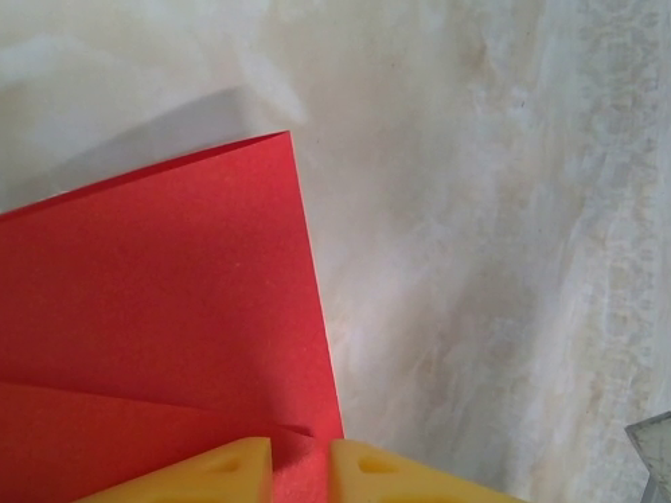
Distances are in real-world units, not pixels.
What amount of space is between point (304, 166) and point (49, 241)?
0.053 m

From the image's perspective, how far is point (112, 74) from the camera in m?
0.072

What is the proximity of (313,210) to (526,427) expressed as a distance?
154mm

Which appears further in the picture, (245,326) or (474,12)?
(474,12)

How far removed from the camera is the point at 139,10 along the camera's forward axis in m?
0.075

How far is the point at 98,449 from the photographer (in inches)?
2.69

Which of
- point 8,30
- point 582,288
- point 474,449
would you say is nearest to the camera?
point 8,30

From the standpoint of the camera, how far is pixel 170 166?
7.8cm

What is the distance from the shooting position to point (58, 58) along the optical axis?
0.218 feet

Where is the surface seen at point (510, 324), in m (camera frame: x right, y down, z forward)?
(0.062, 0.026, 0.194)

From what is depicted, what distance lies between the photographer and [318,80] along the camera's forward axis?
0.348 feet

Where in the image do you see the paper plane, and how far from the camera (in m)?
(116,334), 0.070 m

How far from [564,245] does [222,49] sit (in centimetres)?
19.1

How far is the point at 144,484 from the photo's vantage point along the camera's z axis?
69 mm

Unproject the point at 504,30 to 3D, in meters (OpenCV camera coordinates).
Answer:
(0.053, -0.070, 0.174)

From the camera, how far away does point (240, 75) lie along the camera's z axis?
0.091 meters

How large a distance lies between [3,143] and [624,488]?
441mm

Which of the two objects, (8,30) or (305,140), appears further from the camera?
(305,140)
